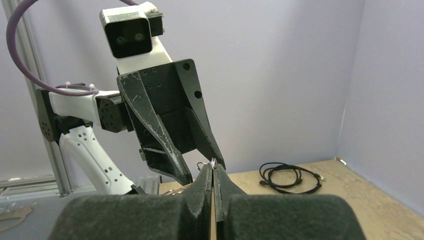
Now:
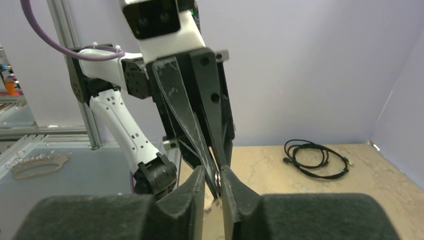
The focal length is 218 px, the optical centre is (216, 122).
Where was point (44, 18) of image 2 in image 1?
[12, 67]
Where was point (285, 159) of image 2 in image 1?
[261, 182]
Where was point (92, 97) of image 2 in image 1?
[62, 135]
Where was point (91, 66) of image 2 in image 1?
[63, 104]
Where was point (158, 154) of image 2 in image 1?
[133, 186]
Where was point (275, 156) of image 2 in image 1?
[252, 180]
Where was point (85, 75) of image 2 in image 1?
[56, 114]
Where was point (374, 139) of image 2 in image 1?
[340, 154]
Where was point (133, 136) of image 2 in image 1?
[106, 170]
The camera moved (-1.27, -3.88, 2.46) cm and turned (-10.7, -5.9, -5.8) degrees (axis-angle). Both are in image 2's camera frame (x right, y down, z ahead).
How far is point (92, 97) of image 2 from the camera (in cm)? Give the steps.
In image 1: (62, 135)
Lens distortion: small
Without the rotation = (62, 135) rotated by (10.7, 5.9, 5.8) degrees = (93, 81)
Parallax in y = 81 - 97 = -16 px
Pixels from centre = 81 - 122 = -41 px
Depth = (focal length × move down - pixels from centre × move ahead) / parallax = (218 × (-3.88) - (-41) × 2.46) / (-16) = (-845.84 - (-100.86)) / (-16) = -744.98 / (-16) = 46.6 cm
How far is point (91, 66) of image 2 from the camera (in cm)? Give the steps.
In image 1: (63, 104)
Lens distortion: small
Without the rotation = (63, 104) rotated by (10.7, 5.9, 5.8) degrees = (94, 50)
Parallax in y = 50 - 66 = -16 px
Pixels from centre = 50 - 122 = -72 px
Depth = (focal length × move down - pixels from centre × move ahead) / parallax = (218 × (-3.88) - (-72) × 2.46) / (-16) = (-845.84 - (-177.12)) / (-16) = -668.72 / (-16) = 41.8 cm
